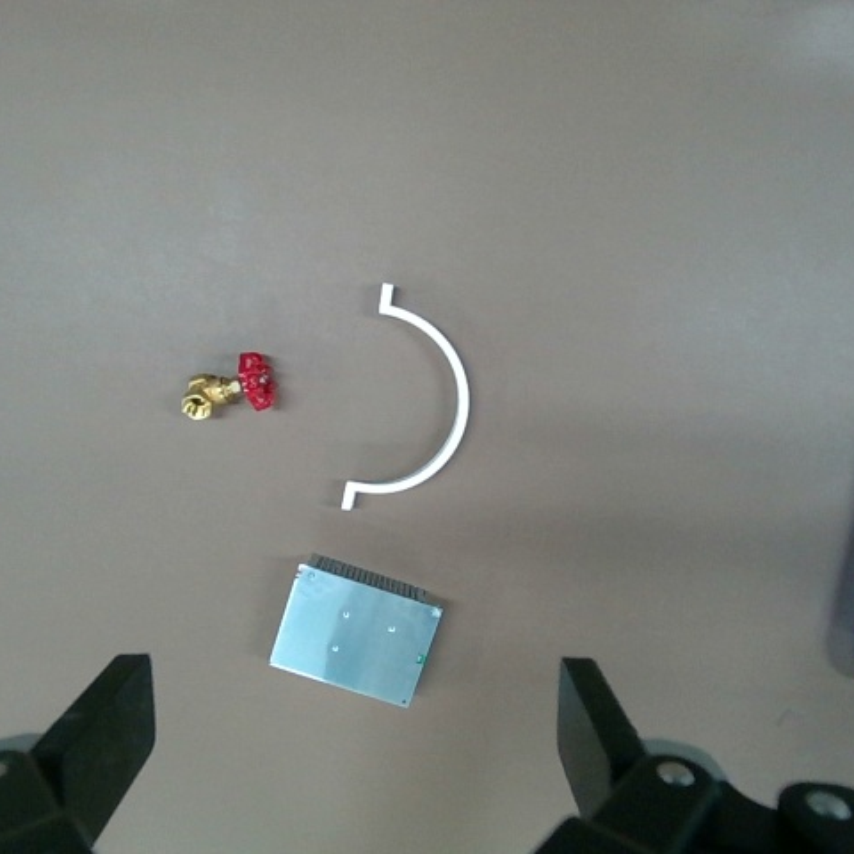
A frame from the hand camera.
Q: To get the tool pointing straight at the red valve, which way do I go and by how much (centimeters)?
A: Left by 10.8 cm; up by 7.3 cm.
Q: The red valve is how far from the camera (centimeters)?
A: 57.1 cm.
